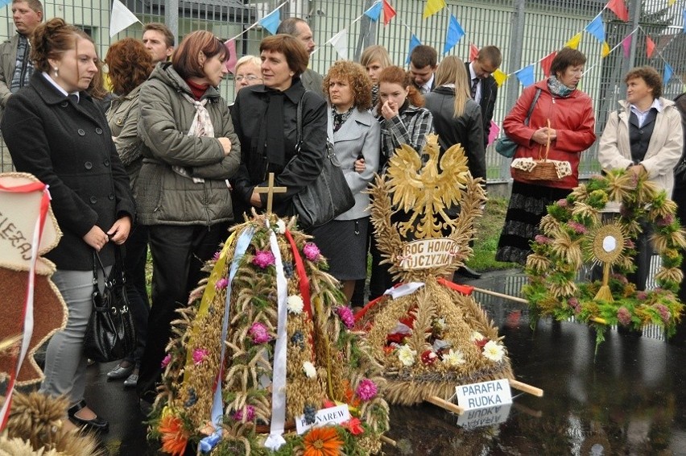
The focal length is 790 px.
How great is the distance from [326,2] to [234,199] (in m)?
5.30

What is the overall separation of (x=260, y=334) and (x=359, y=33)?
269 inches

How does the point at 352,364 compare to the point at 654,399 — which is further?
the point at 654,399

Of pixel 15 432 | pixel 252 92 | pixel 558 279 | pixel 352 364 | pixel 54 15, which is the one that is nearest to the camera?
pixel 15 432

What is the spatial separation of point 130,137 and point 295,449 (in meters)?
2.18

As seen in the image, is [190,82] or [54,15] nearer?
[190,82]

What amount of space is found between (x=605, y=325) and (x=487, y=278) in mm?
2716

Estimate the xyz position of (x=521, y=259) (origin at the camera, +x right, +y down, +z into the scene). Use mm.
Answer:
(1752, 312, 7746)

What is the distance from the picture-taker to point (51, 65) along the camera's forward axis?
3.76m

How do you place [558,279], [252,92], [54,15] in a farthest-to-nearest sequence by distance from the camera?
1. [54,15]
2. [558,279]
3. [252,92]

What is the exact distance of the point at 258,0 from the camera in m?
8.63

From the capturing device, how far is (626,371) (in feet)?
18.3

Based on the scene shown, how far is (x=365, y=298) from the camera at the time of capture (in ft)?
23.6

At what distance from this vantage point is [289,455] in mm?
3475

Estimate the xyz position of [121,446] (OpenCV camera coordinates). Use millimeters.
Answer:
(-1136, 1124, 4055)

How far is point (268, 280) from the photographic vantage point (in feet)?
11.9

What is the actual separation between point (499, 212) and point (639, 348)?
5.22 metres

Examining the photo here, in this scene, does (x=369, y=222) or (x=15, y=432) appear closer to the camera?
(x=15, y=432)

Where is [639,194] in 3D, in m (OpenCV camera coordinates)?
(2.22, -0.25, 5.90)

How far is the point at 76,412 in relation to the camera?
417 centimetres

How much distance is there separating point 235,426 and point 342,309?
2.58ft

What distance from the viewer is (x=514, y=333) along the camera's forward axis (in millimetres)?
6344

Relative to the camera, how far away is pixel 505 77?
11141 millimetres
